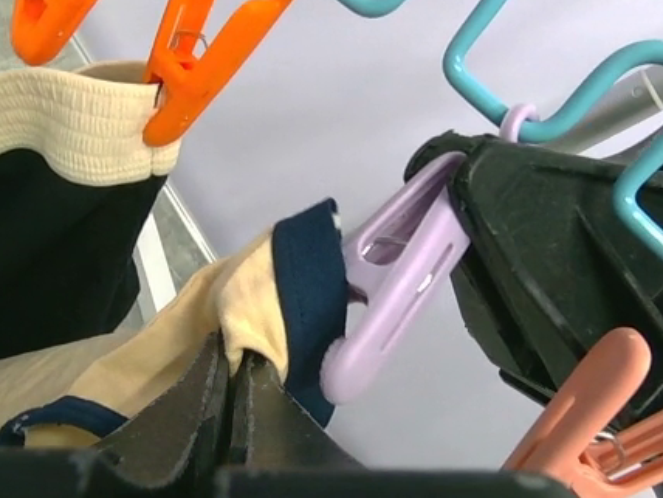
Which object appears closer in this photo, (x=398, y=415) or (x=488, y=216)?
(x=488, y=216)

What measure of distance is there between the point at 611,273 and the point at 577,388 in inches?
1.42

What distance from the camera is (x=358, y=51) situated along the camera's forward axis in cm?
56.1

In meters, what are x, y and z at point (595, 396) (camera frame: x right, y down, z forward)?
(0.051, 0.029, 0.123)

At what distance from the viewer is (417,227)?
0.137 meters

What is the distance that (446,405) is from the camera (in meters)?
0.649

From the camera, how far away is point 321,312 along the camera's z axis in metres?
0.132

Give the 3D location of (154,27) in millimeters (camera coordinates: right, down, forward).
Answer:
(-183, -229, 617)

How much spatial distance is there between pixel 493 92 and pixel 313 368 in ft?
1.497

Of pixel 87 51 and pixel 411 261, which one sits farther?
pixel 87 51

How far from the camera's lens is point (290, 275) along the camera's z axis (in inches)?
5.19

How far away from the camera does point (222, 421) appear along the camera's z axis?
3.68 inches

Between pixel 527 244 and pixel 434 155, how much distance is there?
0.028m

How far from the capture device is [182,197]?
638 mm

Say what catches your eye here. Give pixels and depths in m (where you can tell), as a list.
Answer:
- tan underwear (236, 295)
- purple clip (391, 280): 0.131 m

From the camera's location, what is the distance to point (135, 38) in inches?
24.68

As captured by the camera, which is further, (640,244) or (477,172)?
(640,244)

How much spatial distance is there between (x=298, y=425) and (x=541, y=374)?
0.348 ft
